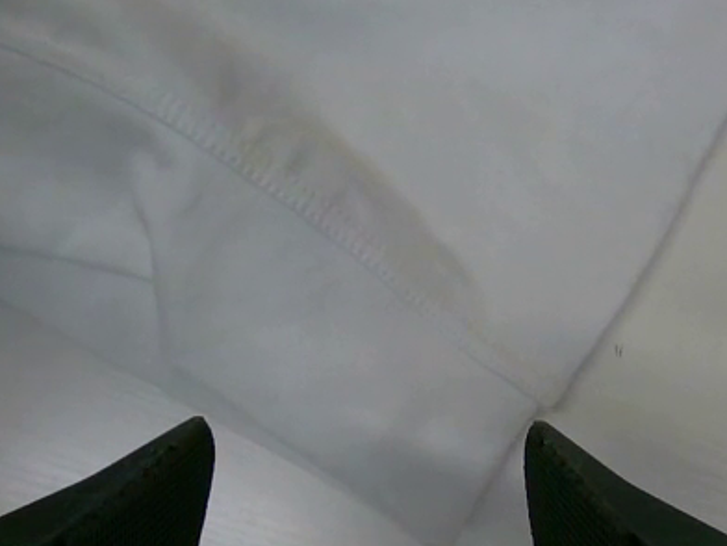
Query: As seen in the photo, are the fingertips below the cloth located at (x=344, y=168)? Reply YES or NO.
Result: YES
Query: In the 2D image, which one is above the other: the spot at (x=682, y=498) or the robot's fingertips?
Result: the robot's fingertips
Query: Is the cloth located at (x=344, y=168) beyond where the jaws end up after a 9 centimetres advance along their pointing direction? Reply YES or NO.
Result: YES
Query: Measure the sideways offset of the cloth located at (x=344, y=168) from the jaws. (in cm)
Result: 1.3 centimetres to the left
